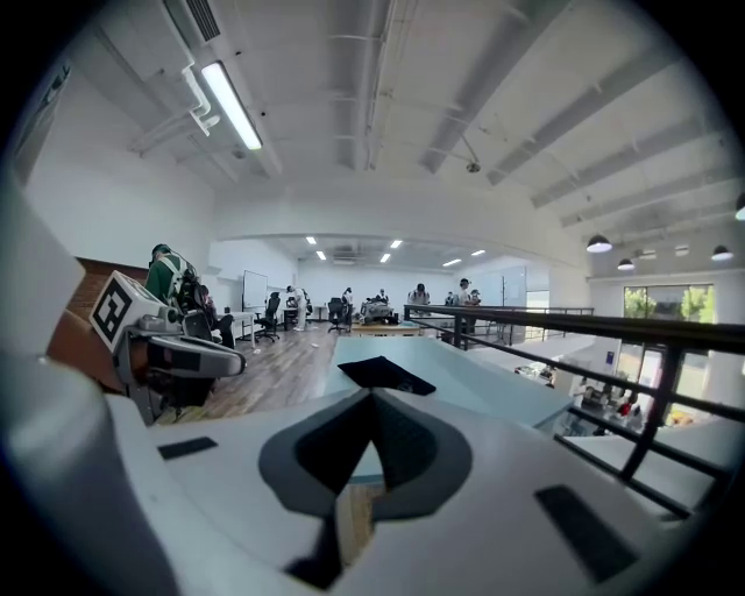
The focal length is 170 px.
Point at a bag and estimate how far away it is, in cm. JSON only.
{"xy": [387, 374], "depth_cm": 69.3}
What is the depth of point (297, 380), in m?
2.19
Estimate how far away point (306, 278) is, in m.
5.94
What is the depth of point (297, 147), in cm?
221.6
